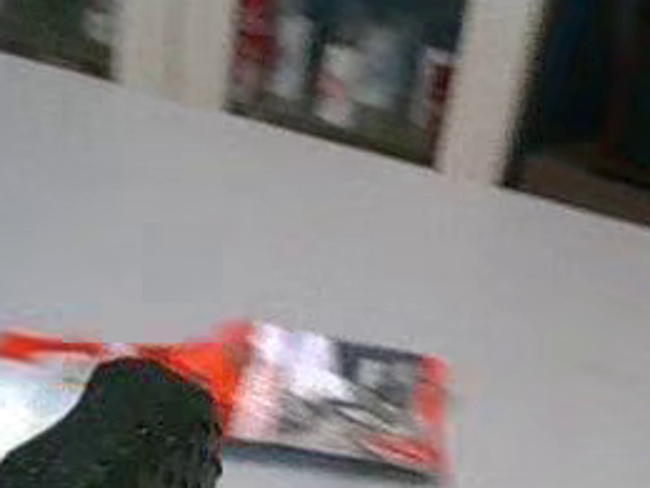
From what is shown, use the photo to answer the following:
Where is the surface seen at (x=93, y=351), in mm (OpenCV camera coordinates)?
(-76, 36, 345)

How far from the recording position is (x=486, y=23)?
943 mm

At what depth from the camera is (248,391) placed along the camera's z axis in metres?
0.325

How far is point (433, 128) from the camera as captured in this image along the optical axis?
1.051m

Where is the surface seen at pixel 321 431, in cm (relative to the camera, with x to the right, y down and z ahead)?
(-0.2, 5.9, 31.4)

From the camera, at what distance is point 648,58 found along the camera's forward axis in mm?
950

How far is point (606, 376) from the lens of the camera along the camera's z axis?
384mm

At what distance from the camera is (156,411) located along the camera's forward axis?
0.301 ft

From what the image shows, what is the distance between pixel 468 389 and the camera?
1.185ft

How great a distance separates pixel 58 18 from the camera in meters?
1.154

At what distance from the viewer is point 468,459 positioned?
0.319m

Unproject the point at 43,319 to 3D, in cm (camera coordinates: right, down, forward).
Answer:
(-9.6, 2.7, 36.3)
